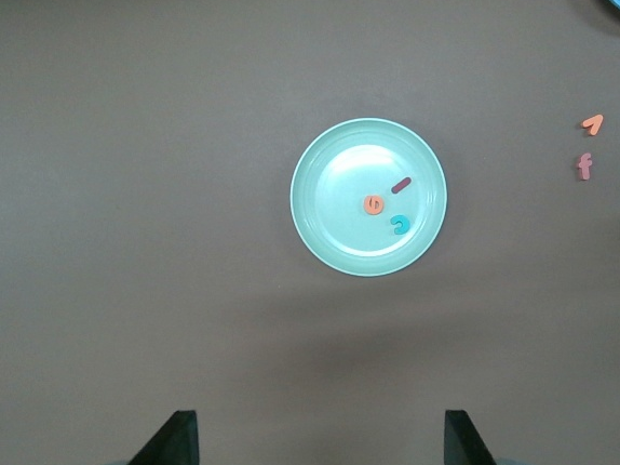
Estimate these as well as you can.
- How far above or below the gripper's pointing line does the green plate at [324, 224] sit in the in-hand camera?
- 3.0 inches up
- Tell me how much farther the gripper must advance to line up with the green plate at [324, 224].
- 15.6 inches
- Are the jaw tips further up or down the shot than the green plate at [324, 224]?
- down
